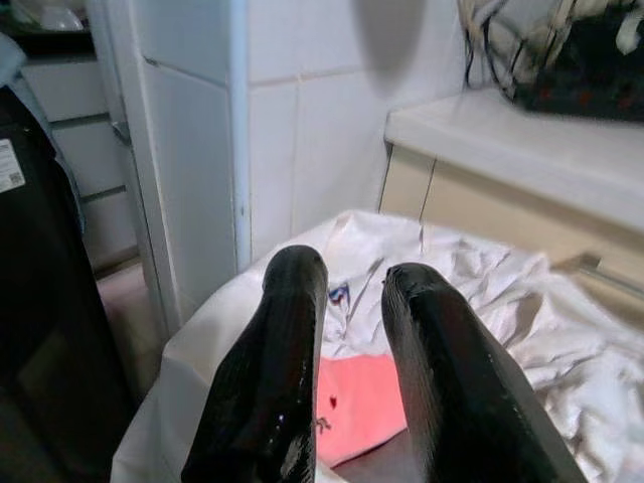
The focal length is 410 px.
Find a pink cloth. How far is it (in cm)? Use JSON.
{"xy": [356, 404], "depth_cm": 33.8}
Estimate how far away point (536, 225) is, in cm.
41.8
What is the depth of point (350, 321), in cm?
37.4
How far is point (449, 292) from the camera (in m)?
0.080
